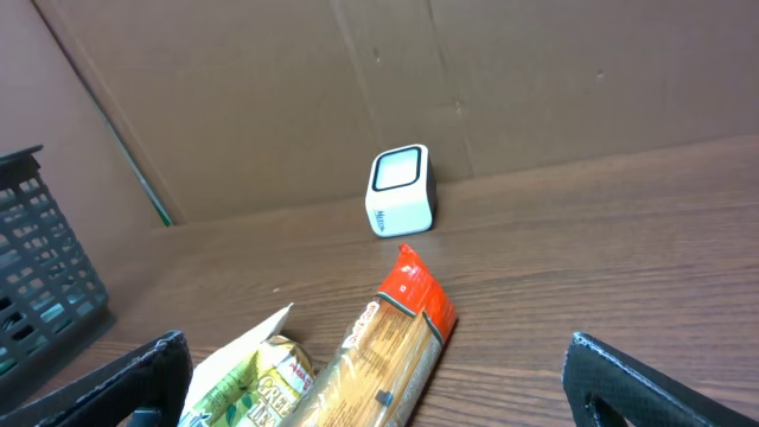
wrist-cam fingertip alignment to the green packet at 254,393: left: 0.100m, then down: 0.194m
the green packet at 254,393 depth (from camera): 0.313m
